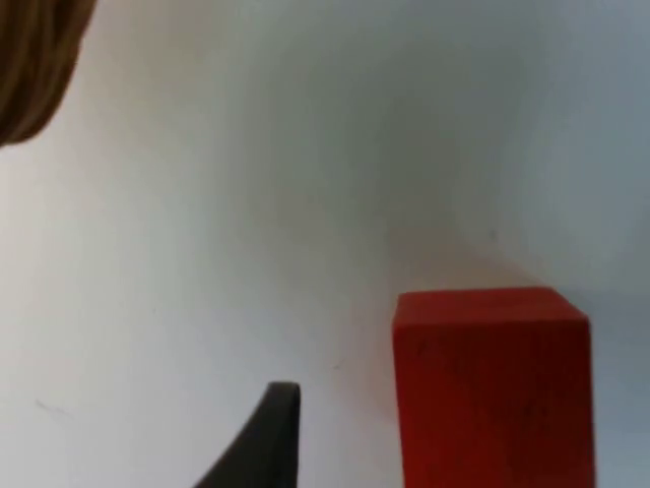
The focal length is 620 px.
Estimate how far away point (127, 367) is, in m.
0.225
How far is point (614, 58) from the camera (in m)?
0.192
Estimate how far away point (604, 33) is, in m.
0.192
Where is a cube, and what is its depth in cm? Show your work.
Location: (493, 386)
Opposite edges: (396, 392), (592, 386)
Span in the image = √((592 - 396)² + (392 - 386)²) = 196 px
Actual span ≈ 4.8 cm
Depth = focal length · actual span / span in the image = 620 · 4.8 / 196 = 15.2 cm
